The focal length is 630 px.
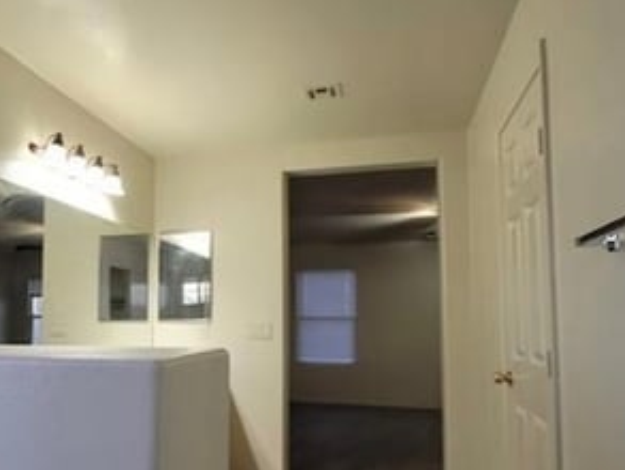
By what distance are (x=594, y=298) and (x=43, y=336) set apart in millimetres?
2312

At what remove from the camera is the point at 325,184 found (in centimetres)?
550

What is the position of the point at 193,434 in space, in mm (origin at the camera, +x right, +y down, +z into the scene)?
(-261, 428, 1312)

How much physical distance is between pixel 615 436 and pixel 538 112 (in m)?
1.14

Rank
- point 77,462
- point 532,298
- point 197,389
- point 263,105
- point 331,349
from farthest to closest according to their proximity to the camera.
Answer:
point 331,349 > point 263,105 > point 532,298 > point 197,389 > point 77,462

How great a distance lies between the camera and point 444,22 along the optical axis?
8.89ft

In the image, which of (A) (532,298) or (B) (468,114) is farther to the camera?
(B) (468,114)

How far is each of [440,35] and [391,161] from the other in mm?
1521

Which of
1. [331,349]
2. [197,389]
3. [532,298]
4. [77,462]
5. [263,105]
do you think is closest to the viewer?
[77,462]

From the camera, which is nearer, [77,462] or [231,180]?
[77,462]

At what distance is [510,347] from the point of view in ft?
9.81

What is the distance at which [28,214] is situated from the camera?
2.78 metres

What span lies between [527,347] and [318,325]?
6.72m

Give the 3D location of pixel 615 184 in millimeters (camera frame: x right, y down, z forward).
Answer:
(687, -117, 1646)

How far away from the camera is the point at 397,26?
2717mm

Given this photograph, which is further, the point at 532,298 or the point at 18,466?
the point at 532,298

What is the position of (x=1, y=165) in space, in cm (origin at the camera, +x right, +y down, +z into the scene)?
(-138, -31, 257)

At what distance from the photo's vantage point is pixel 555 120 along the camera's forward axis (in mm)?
2157

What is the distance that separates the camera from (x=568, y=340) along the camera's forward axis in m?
2.05

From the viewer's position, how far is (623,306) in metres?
1.61

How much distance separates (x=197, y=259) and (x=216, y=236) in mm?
218

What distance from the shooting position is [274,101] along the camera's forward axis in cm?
350

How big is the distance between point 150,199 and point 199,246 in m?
0.50
